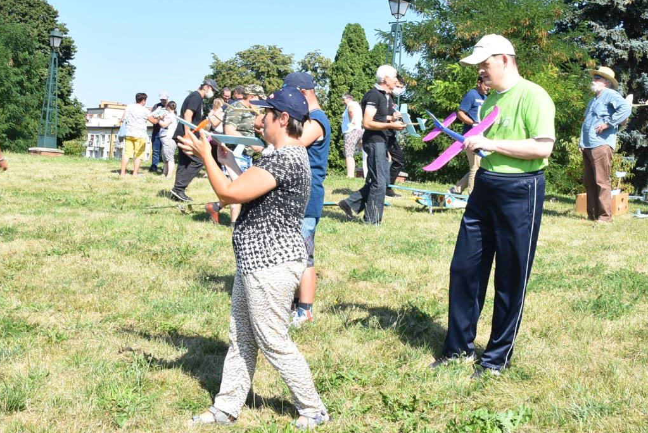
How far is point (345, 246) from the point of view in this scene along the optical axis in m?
9.70

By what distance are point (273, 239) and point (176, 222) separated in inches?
289

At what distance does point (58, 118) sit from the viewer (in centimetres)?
5865

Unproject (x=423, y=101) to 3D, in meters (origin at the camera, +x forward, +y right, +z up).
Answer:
(28.92, 3.45, 3.97)

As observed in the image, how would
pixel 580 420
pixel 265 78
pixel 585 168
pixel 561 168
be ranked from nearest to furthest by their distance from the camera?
pixel 580 420 < pixel 585 168 < pixel 561 168 < pixel 265 78

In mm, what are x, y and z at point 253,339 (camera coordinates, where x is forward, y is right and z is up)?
(4537, -372, -652)

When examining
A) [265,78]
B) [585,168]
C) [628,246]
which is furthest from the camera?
[265,78]

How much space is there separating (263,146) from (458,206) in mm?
9229

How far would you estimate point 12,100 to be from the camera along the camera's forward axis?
54.3 metres

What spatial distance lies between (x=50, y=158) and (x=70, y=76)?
43837 millimetres

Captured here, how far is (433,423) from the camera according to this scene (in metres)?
4.50

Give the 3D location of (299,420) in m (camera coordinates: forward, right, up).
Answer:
(4.42, -0.12, -1.05)

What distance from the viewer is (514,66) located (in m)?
5.34

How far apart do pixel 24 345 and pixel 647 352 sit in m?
4.23

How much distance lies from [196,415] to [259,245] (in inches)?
39.5

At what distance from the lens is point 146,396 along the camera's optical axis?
4.86 meters

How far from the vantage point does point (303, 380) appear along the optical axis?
4393 mm

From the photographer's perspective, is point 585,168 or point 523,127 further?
point 585,168

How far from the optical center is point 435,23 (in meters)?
29.3

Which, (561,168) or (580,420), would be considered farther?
(561,168)

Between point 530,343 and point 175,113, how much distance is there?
14750 mm

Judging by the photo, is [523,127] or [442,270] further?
[442,270]

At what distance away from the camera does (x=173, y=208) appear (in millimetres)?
13230
